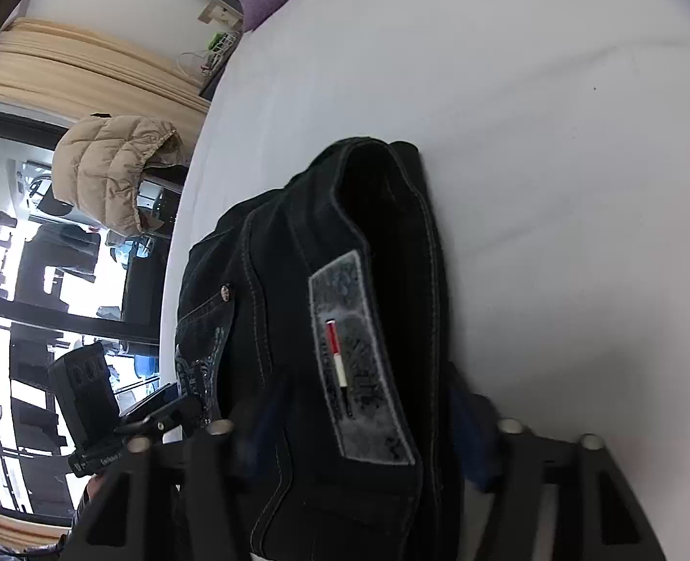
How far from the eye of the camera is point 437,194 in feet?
0.46

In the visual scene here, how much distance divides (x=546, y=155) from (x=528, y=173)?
1.3cm

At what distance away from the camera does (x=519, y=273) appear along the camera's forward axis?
105mm

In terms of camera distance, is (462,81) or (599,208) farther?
(462,81)

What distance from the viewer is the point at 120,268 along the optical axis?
2.11m

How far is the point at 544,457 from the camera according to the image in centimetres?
5.7

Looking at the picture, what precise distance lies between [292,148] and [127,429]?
28.7 cm

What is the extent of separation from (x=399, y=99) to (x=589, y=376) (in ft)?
0.63

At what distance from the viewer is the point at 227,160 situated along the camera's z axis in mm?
369

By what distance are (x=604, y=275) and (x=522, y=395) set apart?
0.186ft

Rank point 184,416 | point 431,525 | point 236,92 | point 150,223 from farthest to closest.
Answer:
point 150,223 → point 236,92 → point 184,416 → point 431,525

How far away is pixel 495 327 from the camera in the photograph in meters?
0.11

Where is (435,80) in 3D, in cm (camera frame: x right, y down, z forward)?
(5.7, -13.1, 15.6)

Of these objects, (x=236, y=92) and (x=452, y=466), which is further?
(x=236, y=92)

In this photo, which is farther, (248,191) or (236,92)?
(236,92)

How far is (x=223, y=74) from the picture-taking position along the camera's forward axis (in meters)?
0.73

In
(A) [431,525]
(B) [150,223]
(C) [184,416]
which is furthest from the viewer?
(B) [150,223]

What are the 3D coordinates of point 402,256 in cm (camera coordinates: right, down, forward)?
(2.3, -1.0, 11.7)

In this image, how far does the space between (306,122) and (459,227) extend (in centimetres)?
19.3

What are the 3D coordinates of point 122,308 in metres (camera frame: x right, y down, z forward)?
(-1.088, 0.127, 1.145)

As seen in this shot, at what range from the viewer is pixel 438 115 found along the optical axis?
14.8 centimetres

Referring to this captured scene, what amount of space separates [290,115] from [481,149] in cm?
22.0

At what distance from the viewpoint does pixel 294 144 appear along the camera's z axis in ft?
0.81
